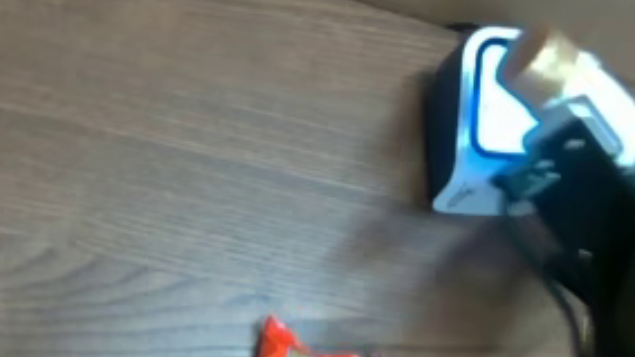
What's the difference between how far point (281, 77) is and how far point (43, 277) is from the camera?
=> Approx. 0.098 m.
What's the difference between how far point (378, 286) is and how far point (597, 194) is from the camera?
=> Approx. 0.143 m.
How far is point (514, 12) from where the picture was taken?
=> Approx. 0.600 m.
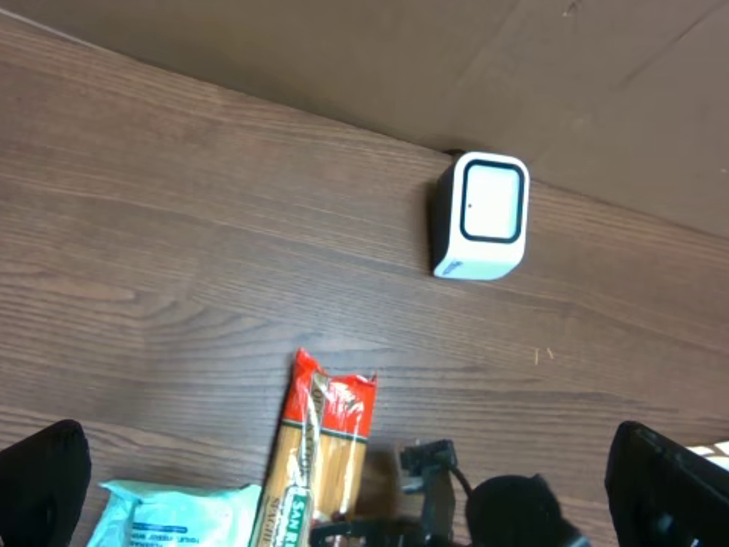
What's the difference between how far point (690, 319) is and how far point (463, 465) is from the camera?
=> Approx. 0.149 m.
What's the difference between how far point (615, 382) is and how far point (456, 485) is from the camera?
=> Approx. 0.103 m.
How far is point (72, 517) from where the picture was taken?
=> Approx. 0.088 m.
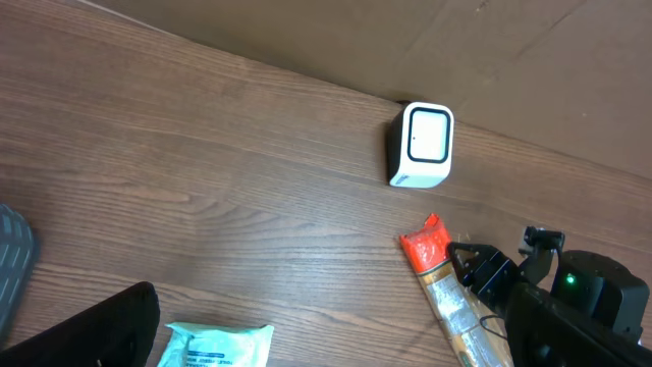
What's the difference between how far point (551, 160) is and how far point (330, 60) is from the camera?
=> Approx. 0.132 m.
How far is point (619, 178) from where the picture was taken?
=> Approx. 0.711 m.
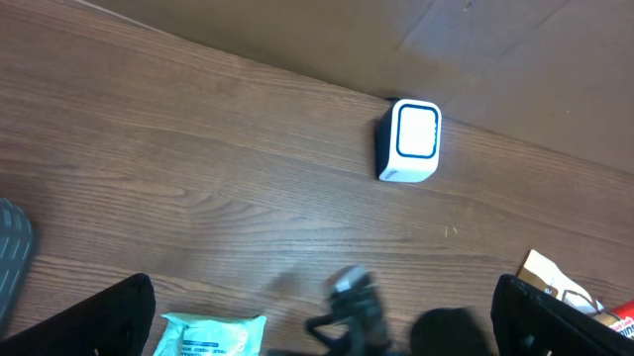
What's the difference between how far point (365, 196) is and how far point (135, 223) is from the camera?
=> Approx. 0.104 m.
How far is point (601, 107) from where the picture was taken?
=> Approx. 0.551 m.
